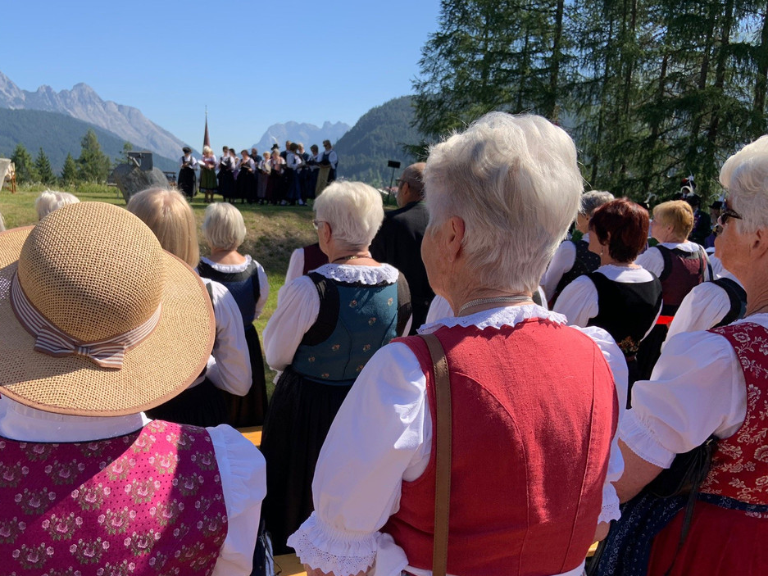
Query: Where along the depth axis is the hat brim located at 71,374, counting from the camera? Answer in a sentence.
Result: From the lens, the hat brim located at 71,374 is about 1003 mm away.
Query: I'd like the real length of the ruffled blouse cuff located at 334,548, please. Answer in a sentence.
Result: The real-world length of the ruffled blouse cuff located at 334,548 comes to approximately 118 mm.
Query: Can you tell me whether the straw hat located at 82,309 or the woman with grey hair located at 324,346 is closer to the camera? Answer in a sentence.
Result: Of the straw hat located at 82,309 and the woman with grey hair located at 324,346, the lower depth value goes to the straw hat.
